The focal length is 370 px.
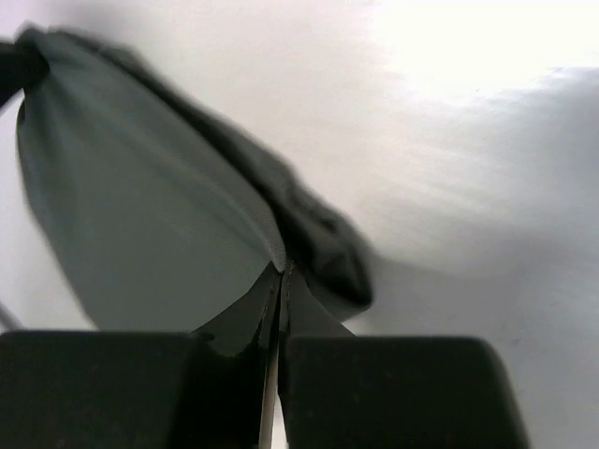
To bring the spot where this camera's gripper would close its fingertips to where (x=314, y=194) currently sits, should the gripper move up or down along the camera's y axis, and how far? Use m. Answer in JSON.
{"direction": "up", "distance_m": 0.033}

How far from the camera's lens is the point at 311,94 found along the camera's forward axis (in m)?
0.156

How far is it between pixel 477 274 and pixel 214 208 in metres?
0.125

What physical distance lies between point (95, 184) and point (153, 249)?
59mm

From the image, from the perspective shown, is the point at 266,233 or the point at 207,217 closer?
the point at 266,233

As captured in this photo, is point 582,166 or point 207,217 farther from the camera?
point 207,217

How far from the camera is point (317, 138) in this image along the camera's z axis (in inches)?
6.32

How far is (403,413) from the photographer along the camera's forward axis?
0.097ft

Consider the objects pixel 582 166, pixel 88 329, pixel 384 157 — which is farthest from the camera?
pixel 88 329

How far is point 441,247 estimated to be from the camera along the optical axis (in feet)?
0.468

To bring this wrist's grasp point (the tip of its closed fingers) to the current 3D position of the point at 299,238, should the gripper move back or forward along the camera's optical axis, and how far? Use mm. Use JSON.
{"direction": "forward", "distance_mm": 21}

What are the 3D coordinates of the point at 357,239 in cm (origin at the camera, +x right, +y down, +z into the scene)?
(2.5, 0.4, 16.4)

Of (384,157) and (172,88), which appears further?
(172,88)

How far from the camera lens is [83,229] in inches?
10.27

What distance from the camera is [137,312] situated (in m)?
0.262

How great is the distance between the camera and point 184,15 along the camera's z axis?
183 mm

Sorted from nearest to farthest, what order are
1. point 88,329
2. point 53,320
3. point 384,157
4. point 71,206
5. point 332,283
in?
point 384,157, point 332,283, point 71,206, point 88,329, point 53,320

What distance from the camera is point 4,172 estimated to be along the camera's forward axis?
389 mm

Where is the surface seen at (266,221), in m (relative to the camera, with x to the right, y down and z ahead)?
(-0.015, -0.004, 0.167)

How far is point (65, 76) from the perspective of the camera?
0.223 m

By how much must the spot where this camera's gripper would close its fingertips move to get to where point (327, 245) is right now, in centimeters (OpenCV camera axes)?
(1.8, -1.0, 1.4)

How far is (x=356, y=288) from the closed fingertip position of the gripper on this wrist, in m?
0.037

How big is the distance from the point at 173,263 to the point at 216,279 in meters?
0.035

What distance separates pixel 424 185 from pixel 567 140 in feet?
0.151

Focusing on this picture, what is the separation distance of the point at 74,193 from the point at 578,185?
0.280 m

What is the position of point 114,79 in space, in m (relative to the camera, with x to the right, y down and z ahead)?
(-0.106, -0.086, 0.207)

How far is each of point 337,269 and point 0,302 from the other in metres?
0.621
